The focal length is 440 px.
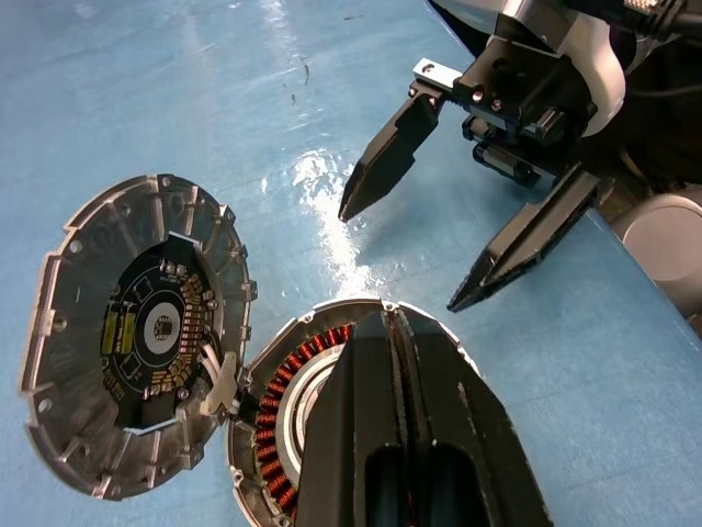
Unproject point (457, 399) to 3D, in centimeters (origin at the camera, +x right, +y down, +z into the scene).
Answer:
(1.7, 2.1, 6.9)

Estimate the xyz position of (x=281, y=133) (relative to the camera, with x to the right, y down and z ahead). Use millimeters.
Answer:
(-50, -96, 306)

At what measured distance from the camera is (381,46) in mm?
343

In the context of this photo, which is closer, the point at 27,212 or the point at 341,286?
the point at 341,286

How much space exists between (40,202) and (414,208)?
287 millimetres

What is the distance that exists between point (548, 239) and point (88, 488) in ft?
0.528

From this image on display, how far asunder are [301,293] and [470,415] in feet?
0.542

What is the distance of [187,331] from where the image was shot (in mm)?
142

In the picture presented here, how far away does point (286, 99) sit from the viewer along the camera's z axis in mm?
329

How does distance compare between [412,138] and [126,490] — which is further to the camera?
[412,138]

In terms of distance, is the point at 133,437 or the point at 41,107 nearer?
the point at 133,437

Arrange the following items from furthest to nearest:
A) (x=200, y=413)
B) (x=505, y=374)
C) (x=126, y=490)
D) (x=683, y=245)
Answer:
(x=683, y=245) → (x=505, y=374) → (x=200, y=413) → (x=126, y=490)

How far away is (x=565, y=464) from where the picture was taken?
0.165 metres

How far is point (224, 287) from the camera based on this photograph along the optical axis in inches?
6.12

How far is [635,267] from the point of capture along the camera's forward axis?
20.2cm

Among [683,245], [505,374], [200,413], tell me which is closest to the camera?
[200,413]

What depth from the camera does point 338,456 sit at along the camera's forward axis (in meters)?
0.062

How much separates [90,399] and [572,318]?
0.186m

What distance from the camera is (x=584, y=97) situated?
6.51 inches

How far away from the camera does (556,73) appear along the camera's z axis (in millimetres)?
160

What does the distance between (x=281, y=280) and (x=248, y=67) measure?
8.94 inches

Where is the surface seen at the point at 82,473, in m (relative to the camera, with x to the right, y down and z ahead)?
(-0.062, 0.047, 0.099)

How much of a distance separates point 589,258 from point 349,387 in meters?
0.179
